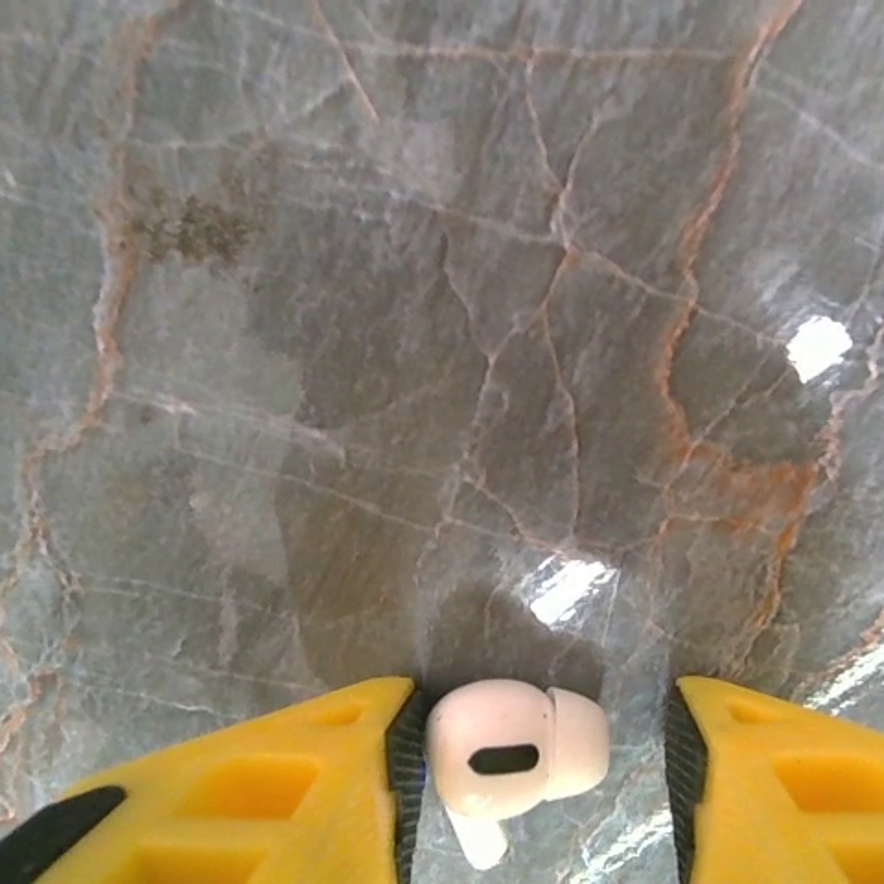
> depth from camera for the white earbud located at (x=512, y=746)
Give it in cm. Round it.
8 centimeters.
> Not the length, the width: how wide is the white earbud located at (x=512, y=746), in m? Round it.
Something like 0.02 meters.
